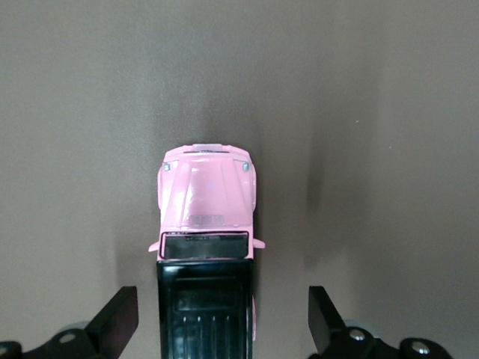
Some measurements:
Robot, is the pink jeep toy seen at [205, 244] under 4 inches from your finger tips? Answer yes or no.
yes
